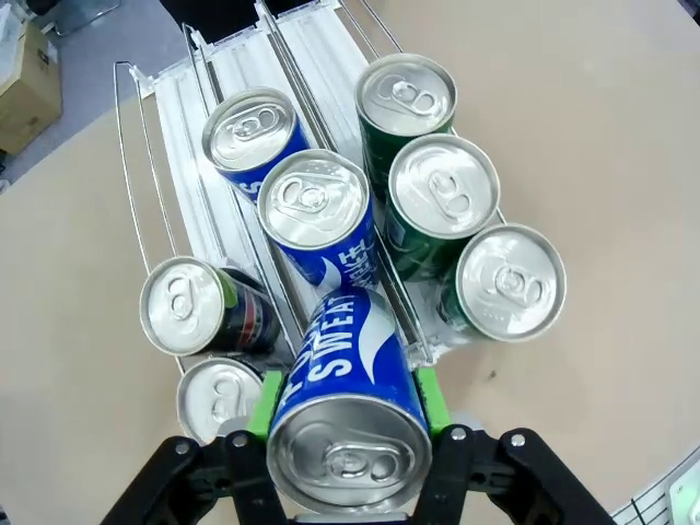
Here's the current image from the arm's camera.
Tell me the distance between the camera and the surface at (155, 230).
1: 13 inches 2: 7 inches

1

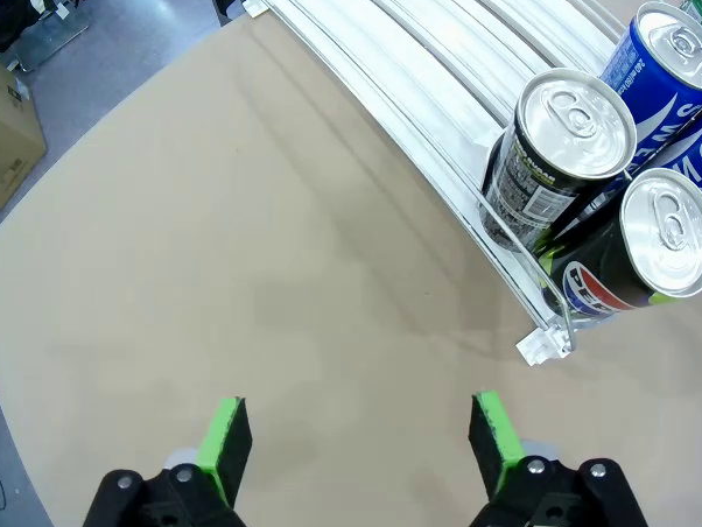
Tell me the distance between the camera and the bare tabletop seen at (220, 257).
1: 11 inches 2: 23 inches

1

